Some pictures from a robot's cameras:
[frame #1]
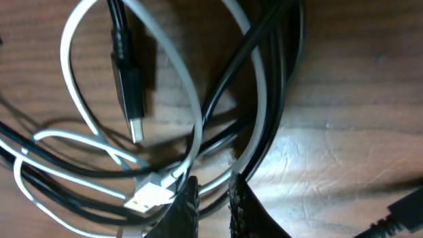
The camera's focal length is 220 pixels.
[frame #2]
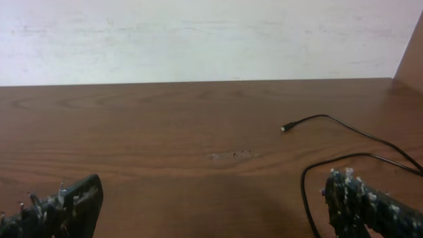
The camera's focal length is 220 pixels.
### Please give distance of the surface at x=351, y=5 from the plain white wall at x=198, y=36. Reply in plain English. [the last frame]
Approximately 15.0 inches.

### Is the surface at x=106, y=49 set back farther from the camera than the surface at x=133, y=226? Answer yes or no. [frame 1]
No

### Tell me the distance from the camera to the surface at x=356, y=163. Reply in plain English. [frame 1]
3.6 inches or so.

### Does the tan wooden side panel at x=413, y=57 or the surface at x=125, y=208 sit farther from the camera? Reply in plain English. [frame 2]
I'd go with the tan wooden side panel at x=413, y=57.

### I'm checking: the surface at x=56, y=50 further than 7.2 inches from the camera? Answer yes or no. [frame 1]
No

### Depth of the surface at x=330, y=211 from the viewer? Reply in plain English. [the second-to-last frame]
Somewhere near 4.3 inches.

